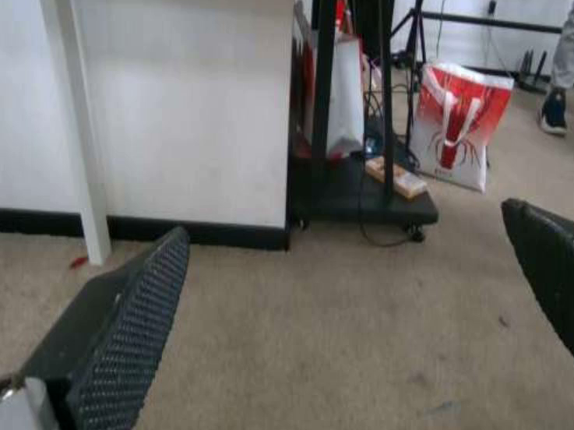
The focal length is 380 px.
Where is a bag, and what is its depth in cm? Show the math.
Position in the image: (463, 102)
Edges: (415, 113), (491, 134)
Apparent size = √((491 − 415)² + (134 − 113)²) = 79 px
Real size ≈ 25.5 cm
Distance from the camera = focal length × real size ÷ apparent size = 380 × 25.5 ÷ 79 = 122.7 cm
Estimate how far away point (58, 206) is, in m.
0.908
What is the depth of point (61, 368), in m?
0.068
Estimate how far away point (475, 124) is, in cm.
125.9
